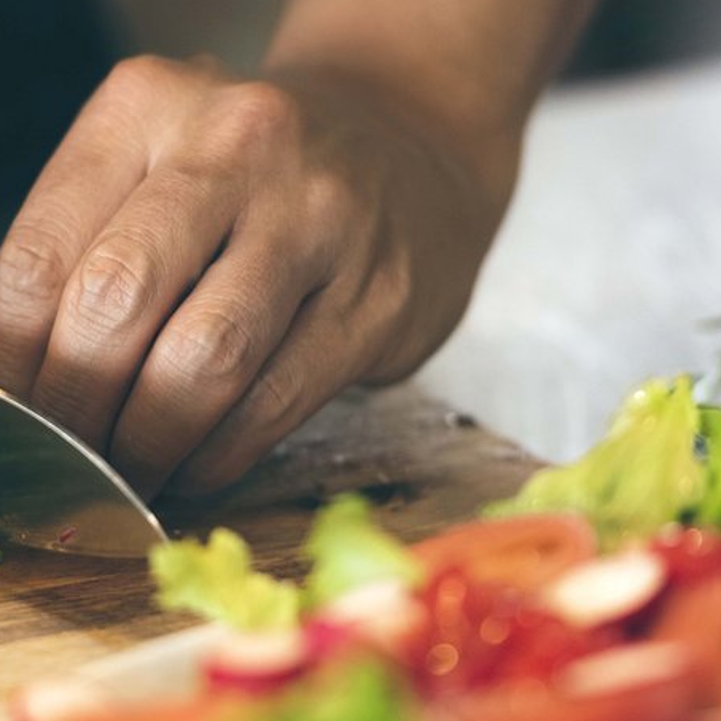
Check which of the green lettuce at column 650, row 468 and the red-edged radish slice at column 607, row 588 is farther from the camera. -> The green lettuce.
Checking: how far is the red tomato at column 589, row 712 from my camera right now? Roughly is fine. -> About 17 in.
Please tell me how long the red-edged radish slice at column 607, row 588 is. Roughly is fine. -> About 1 in.
